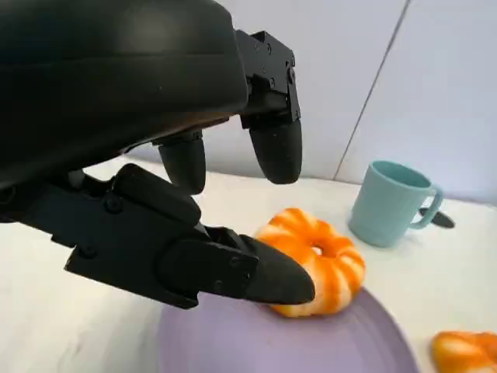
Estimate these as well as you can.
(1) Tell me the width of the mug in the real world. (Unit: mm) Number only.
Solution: 109
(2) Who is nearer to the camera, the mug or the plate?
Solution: plate
